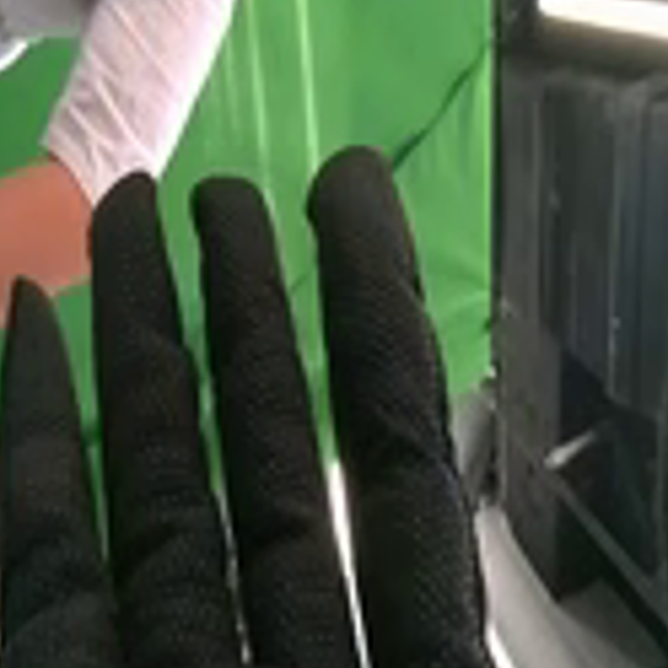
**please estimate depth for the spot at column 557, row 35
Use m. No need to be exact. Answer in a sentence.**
The distance from the camera to the spot at column 557, row 35 is 2.21 metres.

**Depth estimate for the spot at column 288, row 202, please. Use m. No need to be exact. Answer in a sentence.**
The spot at column 288, row 202 appears at a camera distance of 1.29 metres.

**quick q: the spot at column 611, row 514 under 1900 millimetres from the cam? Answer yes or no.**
No.

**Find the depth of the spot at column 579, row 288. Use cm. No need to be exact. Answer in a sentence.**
The camera is separated from the spot at column 579, row 288 by 221 centimetres.

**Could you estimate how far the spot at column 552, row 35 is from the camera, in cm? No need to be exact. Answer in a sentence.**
Relative to the camera, the spot at column 552, row 35 sits at a depth of 222 centimetres.

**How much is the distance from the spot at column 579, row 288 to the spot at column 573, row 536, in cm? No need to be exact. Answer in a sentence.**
In the real scene, the spot at column 579, row 288 and the spot at column 573, row 536 are separated by 98 centimetres, point to point.

